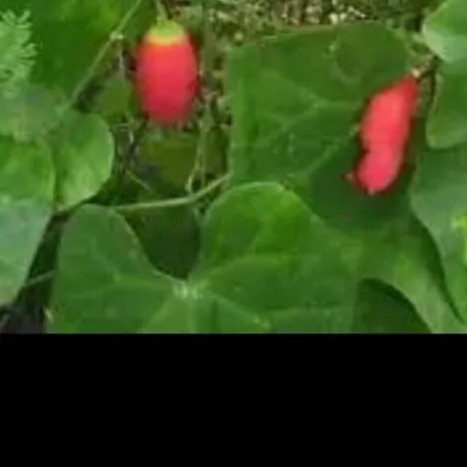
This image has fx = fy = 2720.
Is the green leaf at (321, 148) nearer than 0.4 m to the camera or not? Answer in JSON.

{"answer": false}

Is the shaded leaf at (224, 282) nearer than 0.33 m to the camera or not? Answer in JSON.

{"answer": false}

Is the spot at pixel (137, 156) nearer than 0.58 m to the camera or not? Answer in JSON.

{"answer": false}

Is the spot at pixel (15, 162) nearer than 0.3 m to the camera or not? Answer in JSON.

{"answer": false}

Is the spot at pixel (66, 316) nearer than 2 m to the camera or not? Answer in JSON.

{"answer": true}

